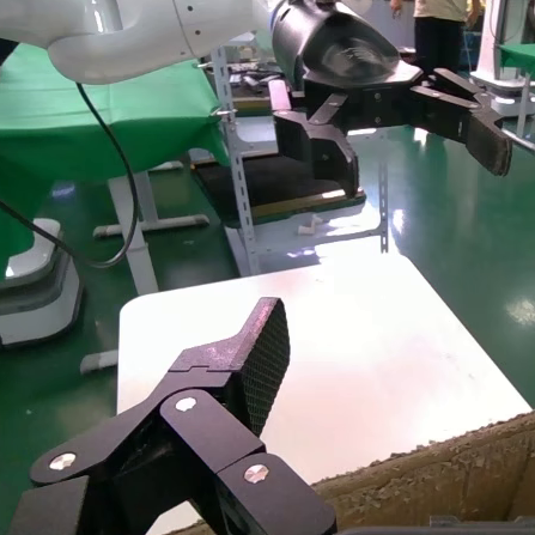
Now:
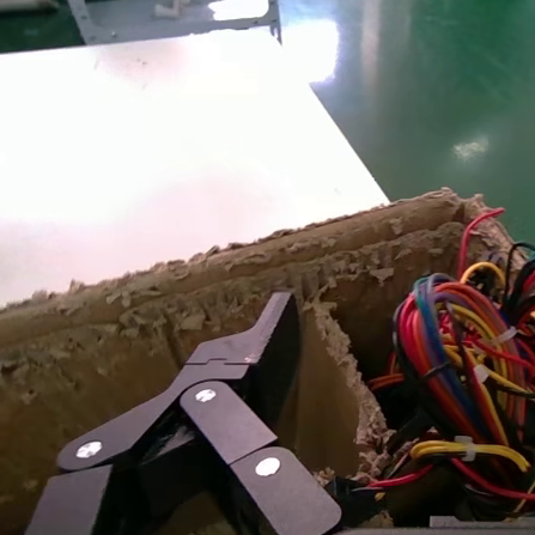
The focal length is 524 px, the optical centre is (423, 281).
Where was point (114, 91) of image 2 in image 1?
[303, 304]
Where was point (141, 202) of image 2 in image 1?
[337, 386]
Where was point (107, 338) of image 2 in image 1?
[446, 472]
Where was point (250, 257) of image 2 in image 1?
[509, 430]
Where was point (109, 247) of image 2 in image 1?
[321, 419]
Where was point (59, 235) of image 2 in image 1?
[286, 411]
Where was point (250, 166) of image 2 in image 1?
[407, 357]
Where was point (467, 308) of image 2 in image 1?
out of view
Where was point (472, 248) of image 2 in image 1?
out of view
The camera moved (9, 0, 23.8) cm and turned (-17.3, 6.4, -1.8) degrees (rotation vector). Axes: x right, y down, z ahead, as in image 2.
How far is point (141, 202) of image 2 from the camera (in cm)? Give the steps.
Same point in image 1: (337, 386)
Lens distortion: small
With the camera's turn undone = (337, 386) rotated by (17.3, -6.4, 1.8) degrees = (276, 223)
Shift in x = 276 − 141 = 135 px
Pixels from centre = 276 − 423 = -147 px
Depth = (focal length × move right − pixels from centre × move ahead) ÷ shift = (524 × 9 − (-147) × 23.8) ÷ 135 = (4716 − (-3498.6)) ÷ 135 = 8214.6 ÷ 135 = 60.8 cm
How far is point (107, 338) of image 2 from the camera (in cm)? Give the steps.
Same point in image 1: (446, 472)
Lens distortion: small
With the camera's turn undone = (446, 472) rotated by (17.3, -6.4, 1.8) degrees = (384, 306)
Shift in x = 384 − 107 = 277 px
Pixels from centre = 384 − 423 = -39 px
Depth = (focal length × move right − pixels from centre × move ahead) ÷ shift = (524 × 9 − (-39) × 23.8) ÷ 277 = (4716 − (-928.2)) ÷ 277 = 5644.2 ÷ 277 = 20.4 cm
